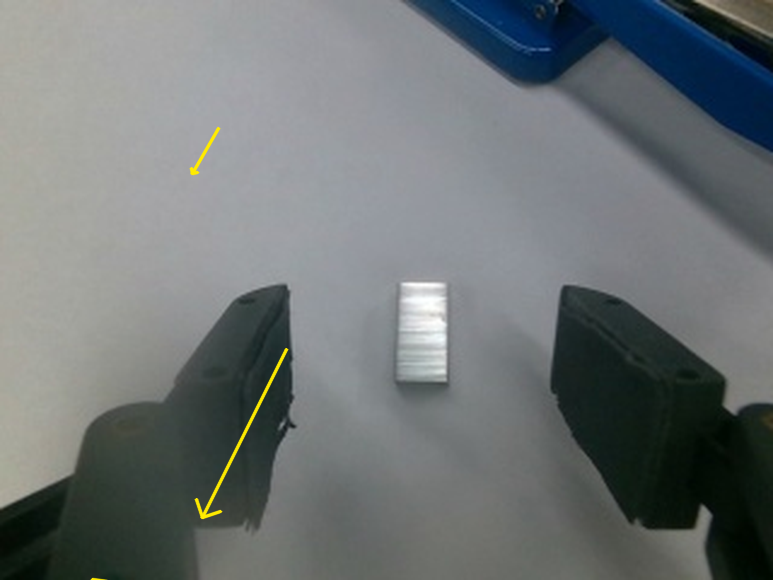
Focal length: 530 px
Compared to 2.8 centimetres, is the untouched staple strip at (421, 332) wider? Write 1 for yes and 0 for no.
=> 0
